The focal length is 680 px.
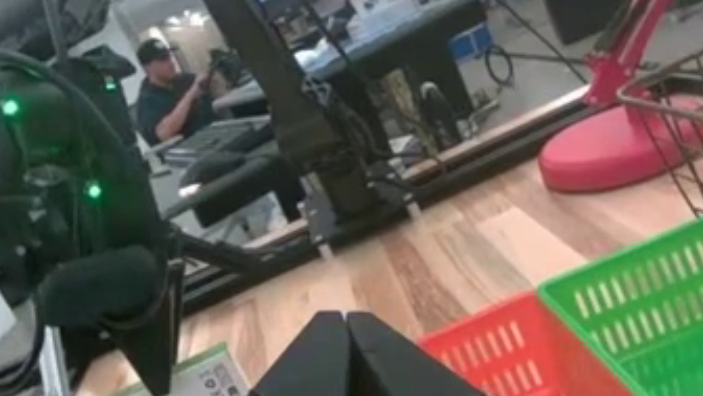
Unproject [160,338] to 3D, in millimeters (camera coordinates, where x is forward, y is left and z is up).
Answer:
(399, 116, -84)

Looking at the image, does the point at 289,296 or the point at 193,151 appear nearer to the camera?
the point at 289,296

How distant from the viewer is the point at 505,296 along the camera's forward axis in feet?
1.706

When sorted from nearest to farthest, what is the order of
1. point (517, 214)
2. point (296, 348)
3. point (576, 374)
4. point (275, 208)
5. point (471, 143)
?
1. point (296, 348)
2. point (576, 374)
3. point (517, 214)
4. point (471, 143)
5. point (275, 208)

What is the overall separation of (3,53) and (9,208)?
3.27 inches

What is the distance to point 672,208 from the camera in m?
0.539

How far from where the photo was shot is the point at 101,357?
746 millimetres

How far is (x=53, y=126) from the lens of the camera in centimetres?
35.9

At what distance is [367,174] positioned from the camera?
757mm

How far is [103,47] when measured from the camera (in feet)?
1.331

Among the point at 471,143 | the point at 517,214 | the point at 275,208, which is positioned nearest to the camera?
the point at 517,214

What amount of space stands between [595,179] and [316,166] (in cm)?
28.2

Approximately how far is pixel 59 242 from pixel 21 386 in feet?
1.545

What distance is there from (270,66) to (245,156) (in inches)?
18.10

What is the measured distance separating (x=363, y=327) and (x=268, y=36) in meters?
0.609

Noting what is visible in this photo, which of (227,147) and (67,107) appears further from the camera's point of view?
(227,147)

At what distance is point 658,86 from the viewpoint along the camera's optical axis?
78.0 cm

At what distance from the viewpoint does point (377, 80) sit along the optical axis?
3.999 ft

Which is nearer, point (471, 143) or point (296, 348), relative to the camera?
point (296, 348)

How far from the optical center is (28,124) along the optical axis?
13.40 inches

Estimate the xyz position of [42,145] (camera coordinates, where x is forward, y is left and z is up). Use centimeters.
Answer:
(35.3, 16.7, 2.8)

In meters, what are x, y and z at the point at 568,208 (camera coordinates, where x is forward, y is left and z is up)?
(0.612, -0.185, -0.010)

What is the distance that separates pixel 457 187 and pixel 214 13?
320mm
